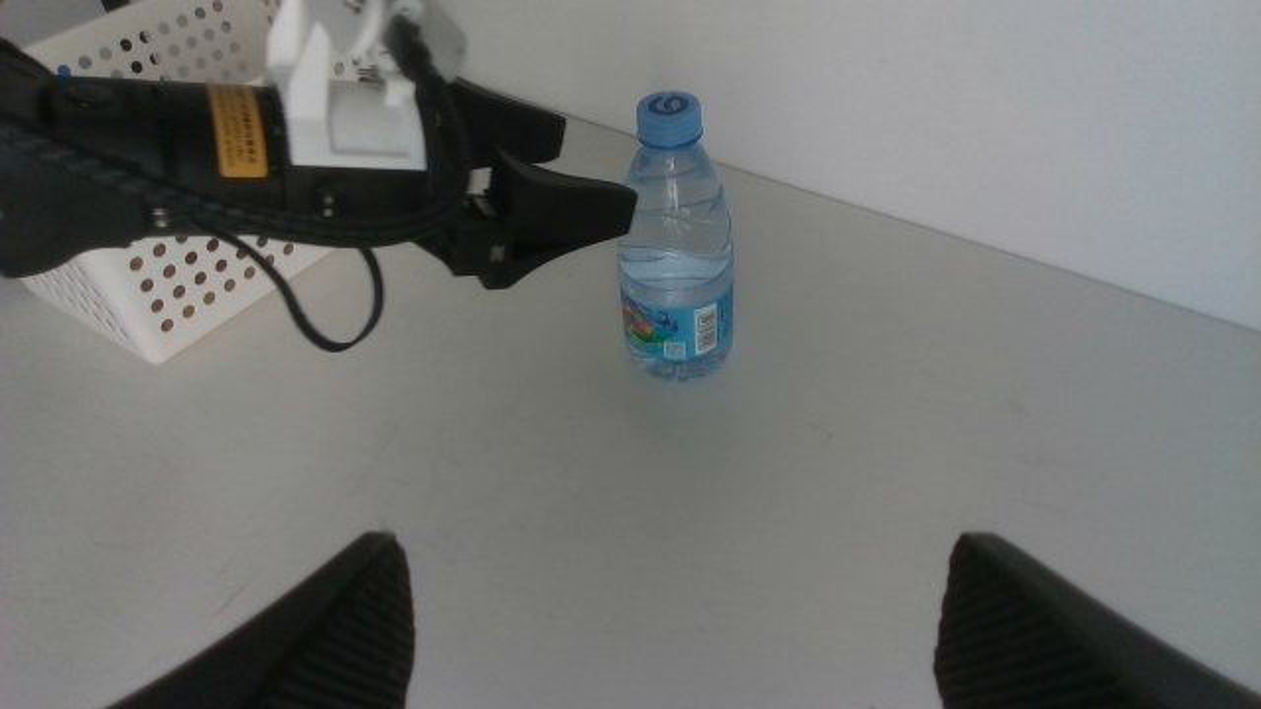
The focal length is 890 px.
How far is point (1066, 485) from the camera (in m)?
0.460
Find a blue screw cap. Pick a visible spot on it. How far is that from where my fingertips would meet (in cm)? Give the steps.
Where the fingertips would meet: at (680, 591), depth ~ 11.9 cm
Blue screw cap: at (670, 123), depth ~ 42.5 cm
Forward = object depth - fingertip depth = 42.5 - 11.9 = 30.6 cm
Right of the fingertips ~ 1.2 cm
Down from the fingertips ~ -14.1 cm
Straight-line distance = sqrt(forward**2 + right**2 + down**2) = sqrt(30.6**2 + 1.2**2 + (-14.1)**2) = 33.7 cm
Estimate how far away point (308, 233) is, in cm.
31.1
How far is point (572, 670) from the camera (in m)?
0.399
